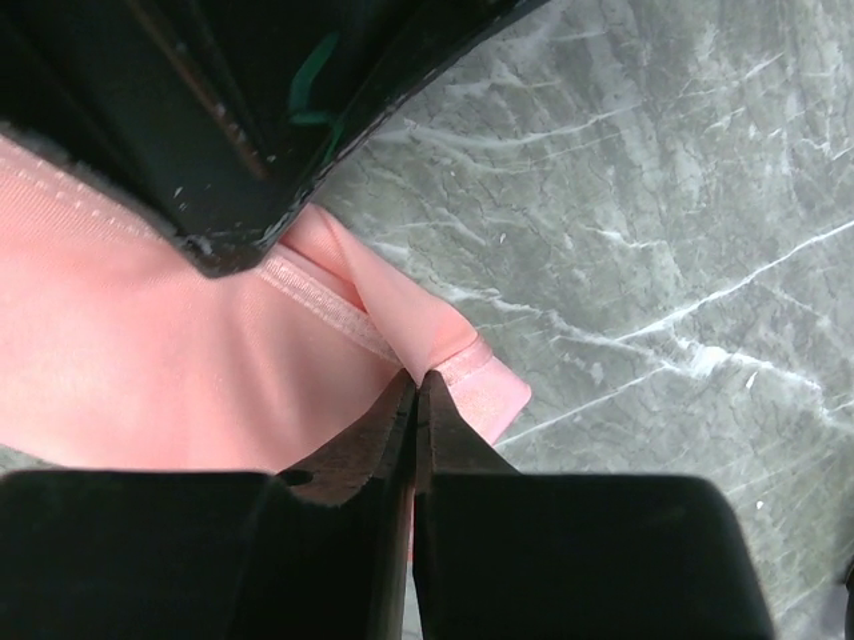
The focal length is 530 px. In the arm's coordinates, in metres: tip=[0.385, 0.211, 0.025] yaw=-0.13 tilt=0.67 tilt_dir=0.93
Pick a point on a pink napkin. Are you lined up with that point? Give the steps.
Pink napkin: pixel (140, 363)
Going straight down, the gripper lands at: (407, 369)
Error right in the picture ≈ -0.069 m
Error up in the picture ≈ 0.013 m
Picture right, in the arm's axes = (cos(yaw), sin(yaw)) = (cos(-0.13), sin(-0.13)) = (0.992, -0.130)
Picture up, in the arm's axes = (-sin(yaw), cos(yaw)) = (0.130, 0.992)
Move = error right × picture right + error up × picture up = -0.069 × (0.992, -0.130) + 0.013 × (0.130, 0.992) = (-0.067, 0.022) m
Goal = tip + move = (0.385, 0.211) + (-0.067, 0.022) = (0.318, 0.233) m
Distance to move = √((-0.067)² + 0.022²) = 0.071 m
Lined up (within 0.02 m)? 0.071 ≥ 0.02, so no
